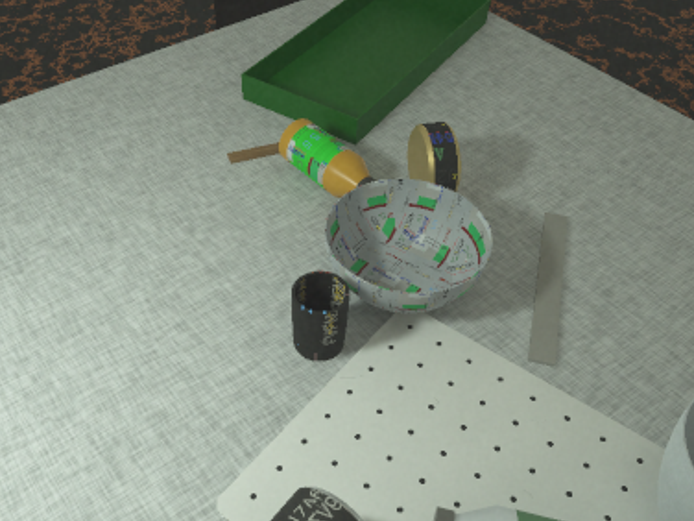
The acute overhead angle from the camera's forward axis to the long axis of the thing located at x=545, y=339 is 11 deg.
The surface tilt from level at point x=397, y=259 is 0 deg.
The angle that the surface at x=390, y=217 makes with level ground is 56 deg.
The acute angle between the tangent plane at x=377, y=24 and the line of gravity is 90 deg.
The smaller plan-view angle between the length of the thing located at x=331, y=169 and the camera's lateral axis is 48 deg.
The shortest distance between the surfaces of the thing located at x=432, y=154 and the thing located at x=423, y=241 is 2.1 cm.
